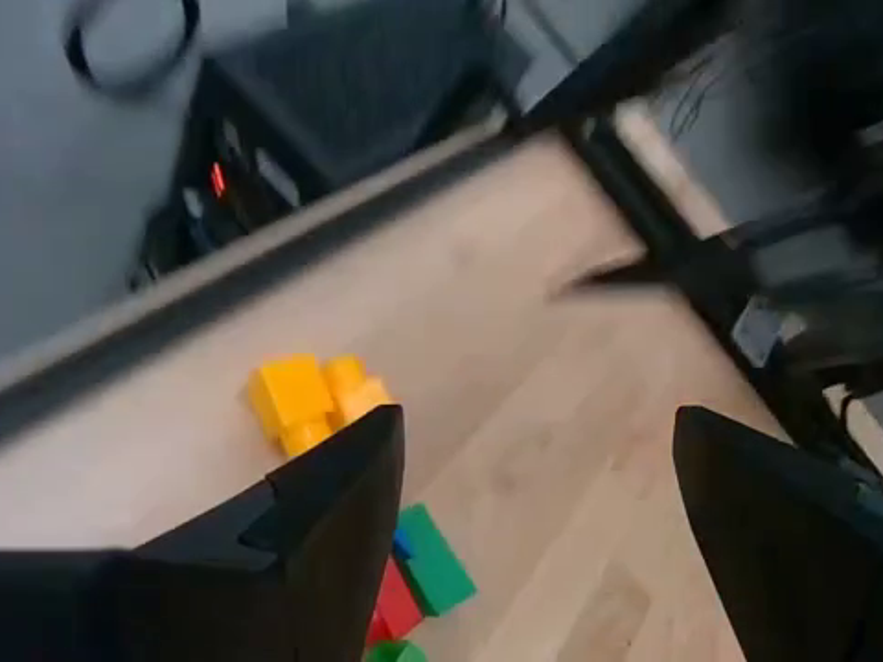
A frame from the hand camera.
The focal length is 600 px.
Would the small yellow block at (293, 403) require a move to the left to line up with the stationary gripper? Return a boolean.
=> False
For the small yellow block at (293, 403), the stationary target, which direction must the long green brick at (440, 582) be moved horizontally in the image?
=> Left.
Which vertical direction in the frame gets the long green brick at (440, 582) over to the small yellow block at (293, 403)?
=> Up.
